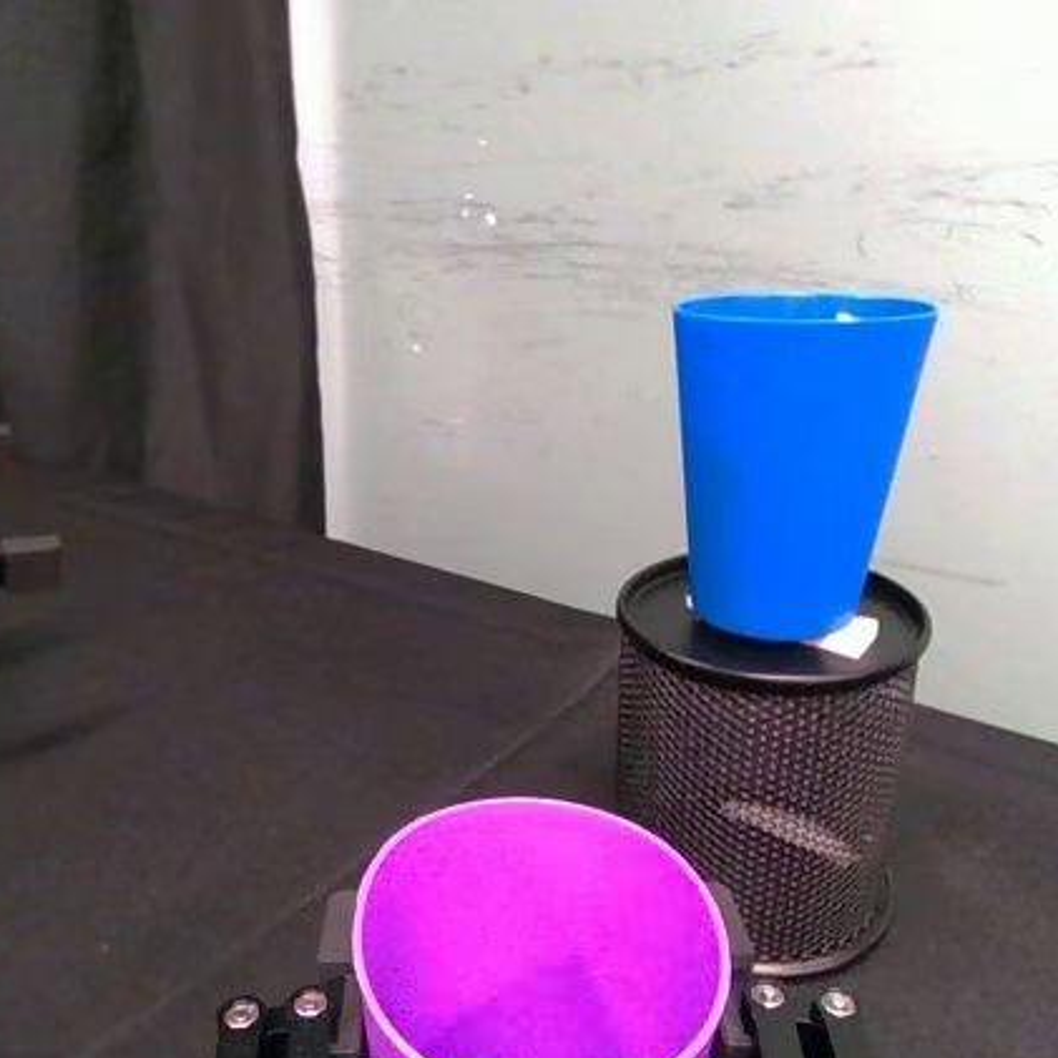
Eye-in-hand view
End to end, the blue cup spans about 9.6 centimetres.
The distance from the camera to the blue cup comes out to 23.2 centimetres.
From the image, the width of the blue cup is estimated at 5.1 centimetres.
